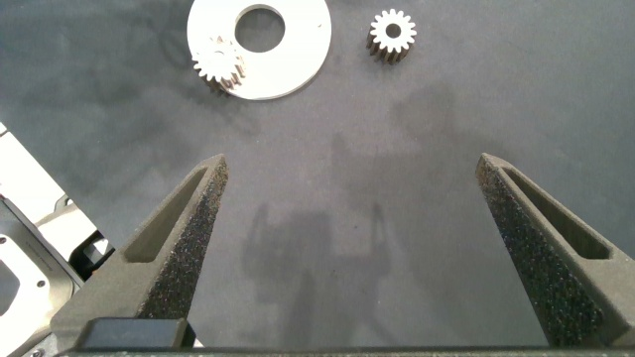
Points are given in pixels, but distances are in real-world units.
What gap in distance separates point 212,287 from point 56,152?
7.66 inches

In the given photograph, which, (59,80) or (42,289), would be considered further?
(42,289)

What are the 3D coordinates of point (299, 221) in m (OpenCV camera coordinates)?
(-0.021, 0.040, 0.299)

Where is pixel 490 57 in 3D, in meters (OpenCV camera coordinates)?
(0.167, -0.121, 0.317)

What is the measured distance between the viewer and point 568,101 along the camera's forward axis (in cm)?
31.5

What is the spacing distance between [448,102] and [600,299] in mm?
274

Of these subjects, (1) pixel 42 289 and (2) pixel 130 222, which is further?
(1) pixel 42 289

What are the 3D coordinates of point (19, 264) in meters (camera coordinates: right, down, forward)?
(-0.309, 0.087, 0.328)

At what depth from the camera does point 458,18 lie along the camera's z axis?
320mm

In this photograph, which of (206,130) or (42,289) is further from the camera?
(42,289)

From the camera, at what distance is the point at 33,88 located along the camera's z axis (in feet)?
1.00

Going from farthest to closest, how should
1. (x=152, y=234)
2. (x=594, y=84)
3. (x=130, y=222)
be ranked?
(x=594, y=84), (x=130, y=222), (x=152, y=234)

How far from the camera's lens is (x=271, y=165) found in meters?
0.30

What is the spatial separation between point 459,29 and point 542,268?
0.30 m

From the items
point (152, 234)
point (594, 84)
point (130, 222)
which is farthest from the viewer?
point (594, 84)

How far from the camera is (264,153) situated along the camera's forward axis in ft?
1.00

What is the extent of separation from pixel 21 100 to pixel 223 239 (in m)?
0.23

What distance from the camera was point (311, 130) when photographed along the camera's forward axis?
1.009 ft

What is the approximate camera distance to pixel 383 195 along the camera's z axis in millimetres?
303

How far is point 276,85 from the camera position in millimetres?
304

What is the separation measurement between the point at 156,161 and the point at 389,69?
0.786 feet

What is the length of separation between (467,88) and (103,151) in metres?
0.35

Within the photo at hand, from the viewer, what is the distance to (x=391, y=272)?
29.6 cm
